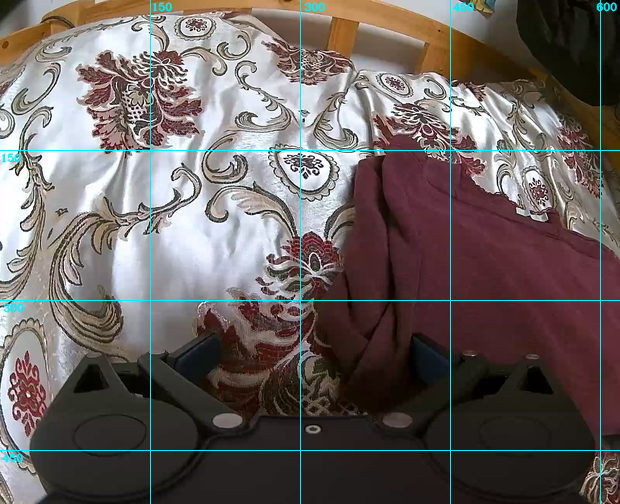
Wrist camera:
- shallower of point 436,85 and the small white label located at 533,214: the small white label located at 533,214
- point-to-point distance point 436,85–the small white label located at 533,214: 282 millimeters
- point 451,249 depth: 195 millimeters
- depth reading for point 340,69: 367 millimeters
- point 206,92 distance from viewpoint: 275 millimeters
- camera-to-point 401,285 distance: 163 millimeters
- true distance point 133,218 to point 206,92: 194 millimeters
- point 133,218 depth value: 178 millimeters
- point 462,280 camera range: 180 millimeters
